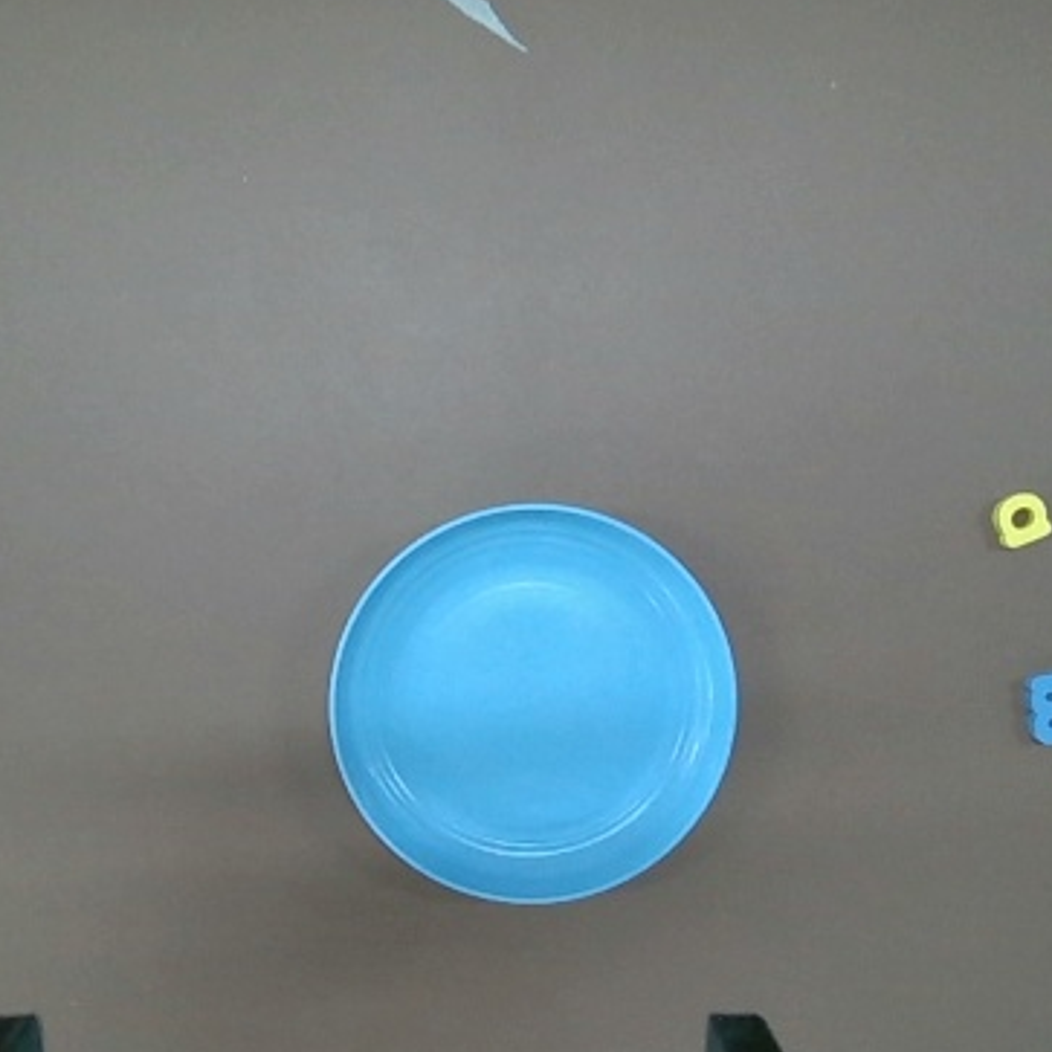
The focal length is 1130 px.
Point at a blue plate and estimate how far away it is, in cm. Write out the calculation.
Position in the image: (534, 676)
Endpoints: (331, 704), (734, 704)
Span in pixels = 734 - 331 = 403 px
Actual span ≈ 19.4 cm
Depth = focal length * actual span / span in pixels = 1130 * 19.4 / 403 = 54.4 cm
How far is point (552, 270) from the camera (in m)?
0.543
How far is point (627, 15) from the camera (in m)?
0.529
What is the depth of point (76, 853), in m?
0.575
